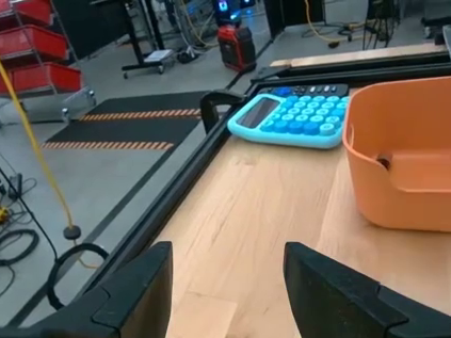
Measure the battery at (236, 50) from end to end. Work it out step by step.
Physical size: about 36.5 cm
Edge pixels: (236, 27), (236, 69)
Size in the image = 69 - 27 = 42 px
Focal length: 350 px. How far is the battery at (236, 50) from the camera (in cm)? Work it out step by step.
Depth = focal length * physical size / size in the image = 350 * 36.5 / 42 = 304.2 cm
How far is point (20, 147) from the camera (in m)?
3.121
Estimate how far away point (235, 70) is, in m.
3.318
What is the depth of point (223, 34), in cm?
321.1
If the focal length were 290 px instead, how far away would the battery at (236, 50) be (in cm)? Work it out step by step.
Depth = focal length * physical size / size in the image = 290 * 36.5 / 42 = 252.0 cm
